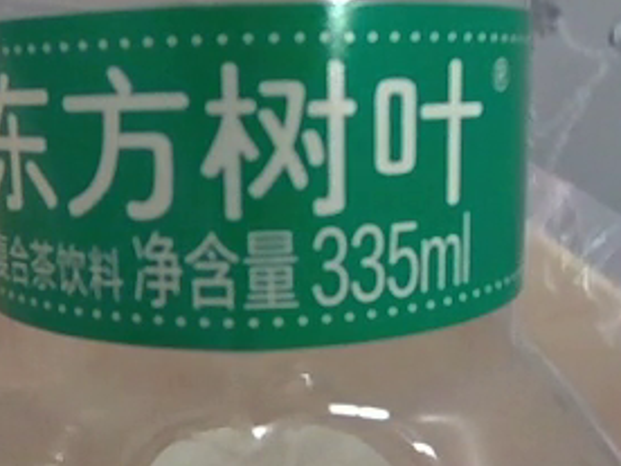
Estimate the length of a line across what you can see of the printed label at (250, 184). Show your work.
Actual span ≈ 2.8 cm
Edge pixels: (250, 5), (250, 350)
Span in pixels = 350 - 5 = 345 px
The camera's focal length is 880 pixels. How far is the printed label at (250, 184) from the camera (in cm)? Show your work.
Distance from the camera = focal length · actual span / span in pixels = 880 · 2.8 / 345 = 7.1 cm
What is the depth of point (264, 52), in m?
0.072
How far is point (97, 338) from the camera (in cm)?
7.7
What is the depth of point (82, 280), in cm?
7.6
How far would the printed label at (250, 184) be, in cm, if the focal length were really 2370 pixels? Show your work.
Distance from the camera = focal length · actual span / span in pixels = 2370 · 2.8 / 345 = 19.2 cm
